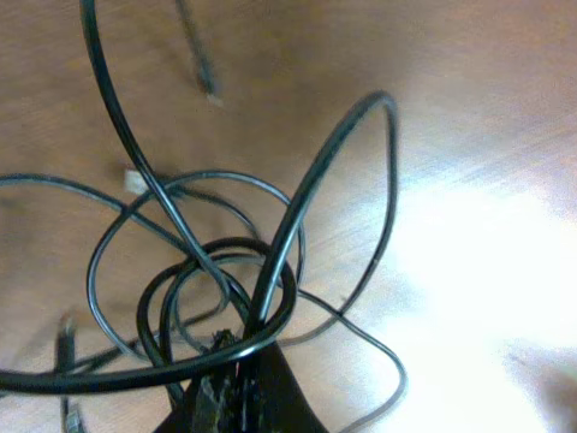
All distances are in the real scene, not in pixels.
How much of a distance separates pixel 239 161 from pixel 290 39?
8.4 centimetres

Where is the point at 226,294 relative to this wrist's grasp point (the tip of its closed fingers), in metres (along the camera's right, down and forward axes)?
(-0.030, 0.015, 0.148)

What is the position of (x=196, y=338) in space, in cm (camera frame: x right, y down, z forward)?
(-6.2, 8.1, 25.6)

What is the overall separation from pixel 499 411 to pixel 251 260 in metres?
0.29

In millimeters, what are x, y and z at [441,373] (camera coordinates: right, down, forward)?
(128, 132, 339)

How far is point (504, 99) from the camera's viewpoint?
1.043ft

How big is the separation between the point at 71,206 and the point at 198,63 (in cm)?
11.3

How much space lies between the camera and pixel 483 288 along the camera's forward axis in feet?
1.12

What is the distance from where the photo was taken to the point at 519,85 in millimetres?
322

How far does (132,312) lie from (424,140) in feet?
0.78

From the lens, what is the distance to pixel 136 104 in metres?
0.22

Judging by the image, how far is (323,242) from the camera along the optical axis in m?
0.28

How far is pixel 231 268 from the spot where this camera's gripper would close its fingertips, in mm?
164

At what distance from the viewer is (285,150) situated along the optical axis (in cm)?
25.8

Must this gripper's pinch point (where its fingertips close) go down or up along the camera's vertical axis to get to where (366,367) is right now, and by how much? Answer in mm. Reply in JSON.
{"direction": "down", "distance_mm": 84}

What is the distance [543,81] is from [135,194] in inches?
12.88

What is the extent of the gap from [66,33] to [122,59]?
1.22 inches

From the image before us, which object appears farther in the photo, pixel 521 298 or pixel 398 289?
pixel 521 298

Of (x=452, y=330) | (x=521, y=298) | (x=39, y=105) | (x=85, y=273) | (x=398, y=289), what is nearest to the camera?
(x=39, y=105)

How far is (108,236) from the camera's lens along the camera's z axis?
0.23 metres

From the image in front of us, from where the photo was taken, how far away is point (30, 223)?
8.23 inches

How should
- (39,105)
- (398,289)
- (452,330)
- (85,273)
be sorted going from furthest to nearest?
(452,330) > (398,289) > (85,273) > (39,105)

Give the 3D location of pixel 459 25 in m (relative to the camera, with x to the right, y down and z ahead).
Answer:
(0.123, -0.138, 0.293)

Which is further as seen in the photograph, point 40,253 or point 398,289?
point 398,289

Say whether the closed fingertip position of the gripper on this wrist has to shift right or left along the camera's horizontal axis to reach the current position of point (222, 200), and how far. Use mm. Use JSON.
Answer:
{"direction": "left", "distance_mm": 33}

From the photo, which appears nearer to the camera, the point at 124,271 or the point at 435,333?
the point at 124,271

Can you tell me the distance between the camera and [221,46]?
23.4 centimetres
